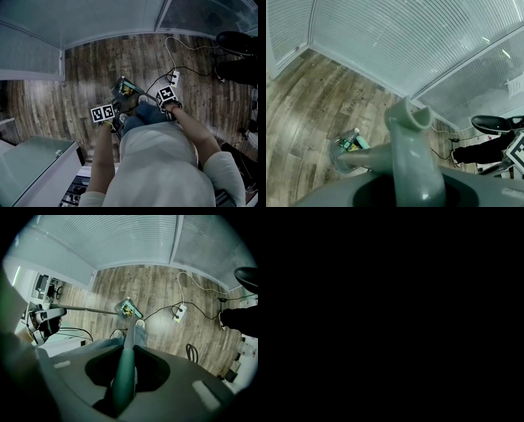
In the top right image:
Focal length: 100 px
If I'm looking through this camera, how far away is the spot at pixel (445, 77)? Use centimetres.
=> 83.7 centimetres
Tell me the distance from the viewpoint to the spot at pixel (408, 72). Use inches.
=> 36.1 inches
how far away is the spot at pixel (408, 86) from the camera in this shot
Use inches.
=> 41.1 inches
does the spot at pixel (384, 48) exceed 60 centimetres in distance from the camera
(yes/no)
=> Yes
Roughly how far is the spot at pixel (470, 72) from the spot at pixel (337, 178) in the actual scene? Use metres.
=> 1.391 metres
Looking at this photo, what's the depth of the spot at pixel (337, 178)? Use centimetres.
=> 44.8 centimetres
